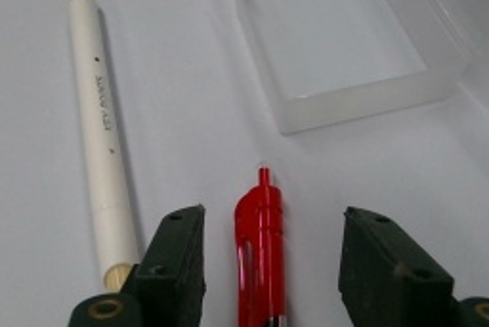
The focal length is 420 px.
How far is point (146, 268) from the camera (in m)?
0.074
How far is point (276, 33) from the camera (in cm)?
18.4
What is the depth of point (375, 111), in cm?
15.9
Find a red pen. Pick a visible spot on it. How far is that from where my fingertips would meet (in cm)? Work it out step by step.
Where the fingertips would meet: pixel (265, 232), depth ≈ 11.2 cm
Red pen: pixel (262, 266), depth ≈ 12.7 cm
Ahead = object depth - fingertip depth = 12.7 - 11.2 = 1.5 cm
Right of the fingertips ≈ 0.0 cm
Down from the fingertips ≈ 1.1 cm
Straight-line distance = sqrt(ahead^2 + right^2 + down^2) = sqrt(1.5^2 + 0.0^2 + 1.1^2) = 1.9 cm
